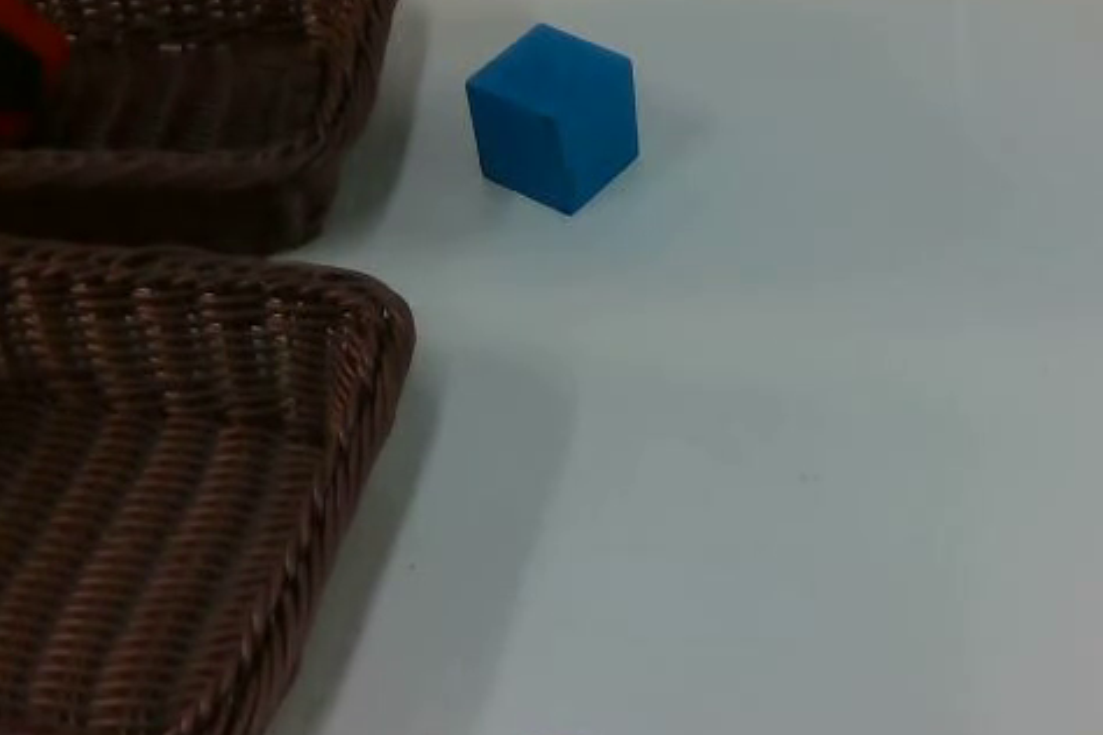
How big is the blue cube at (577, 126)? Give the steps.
Actual size: about 7.6 cm
Endpoints: (471, 80), (637, 153)
Size in pixels = sqrt((637 - 471)^2 + (153 - 80)^2) = 181 px
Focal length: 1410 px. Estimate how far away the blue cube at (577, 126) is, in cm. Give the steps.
Depth = focal length * actual size / size in pixels = 1410 * 7.6 / 181 = 59.2 cm
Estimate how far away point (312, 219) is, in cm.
56.7
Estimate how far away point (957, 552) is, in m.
0.466
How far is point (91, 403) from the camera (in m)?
0.513
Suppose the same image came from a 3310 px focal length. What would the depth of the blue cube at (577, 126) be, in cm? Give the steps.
Depth = focal length * actual size / size in pixels = 3310 * 7.6 / 181 = 139.0 cm
